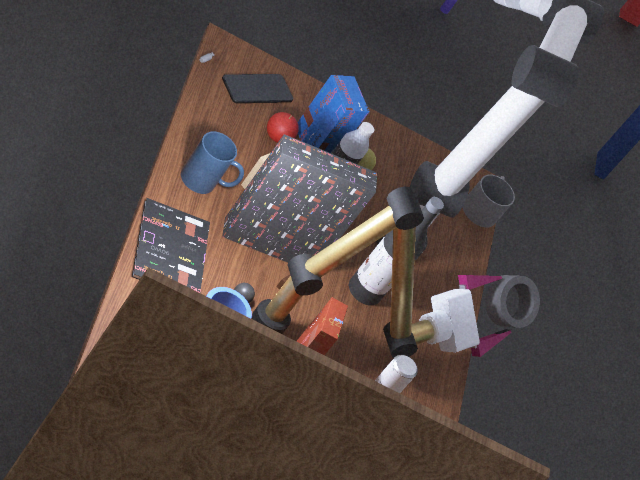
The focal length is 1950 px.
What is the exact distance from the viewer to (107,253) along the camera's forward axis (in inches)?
181.20

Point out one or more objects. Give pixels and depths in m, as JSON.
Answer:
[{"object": "book", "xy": [171, 244], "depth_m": 3.819}]

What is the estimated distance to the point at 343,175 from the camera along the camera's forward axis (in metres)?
3.770

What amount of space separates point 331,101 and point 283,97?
0.179m

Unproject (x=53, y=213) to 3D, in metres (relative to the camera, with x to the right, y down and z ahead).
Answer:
(-0.628, -0.062, 4.599)

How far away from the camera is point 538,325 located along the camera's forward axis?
5.155 m

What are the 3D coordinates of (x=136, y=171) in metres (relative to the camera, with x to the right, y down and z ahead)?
(-0.452, -0.169, 4.809)

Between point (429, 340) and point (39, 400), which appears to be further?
point (39, 400)

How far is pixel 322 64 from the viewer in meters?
5.388

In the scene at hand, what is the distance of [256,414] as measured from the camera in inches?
133.02

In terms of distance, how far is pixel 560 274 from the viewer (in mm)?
5321

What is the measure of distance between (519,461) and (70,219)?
1637mm

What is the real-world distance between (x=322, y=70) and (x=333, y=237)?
155.4cm

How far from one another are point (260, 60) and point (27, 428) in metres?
0.947

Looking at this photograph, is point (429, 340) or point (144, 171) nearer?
point (429, 340)

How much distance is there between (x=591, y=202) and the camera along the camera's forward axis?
18.290 feet

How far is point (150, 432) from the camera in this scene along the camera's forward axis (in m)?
3.468

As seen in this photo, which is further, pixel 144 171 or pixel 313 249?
pixel 144 171
